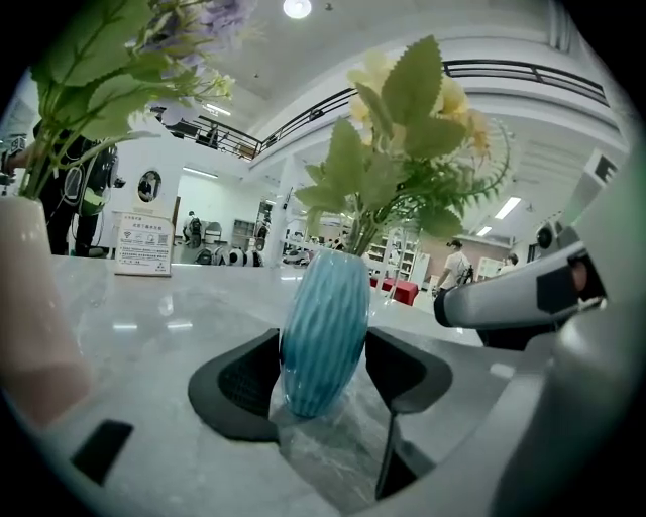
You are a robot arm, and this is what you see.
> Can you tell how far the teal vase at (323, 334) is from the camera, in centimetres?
7.1 centimetres
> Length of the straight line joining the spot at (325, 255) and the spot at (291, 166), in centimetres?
318.9 centimetres
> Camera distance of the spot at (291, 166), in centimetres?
268.9 centimetres
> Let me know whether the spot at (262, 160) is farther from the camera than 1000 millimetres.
yes
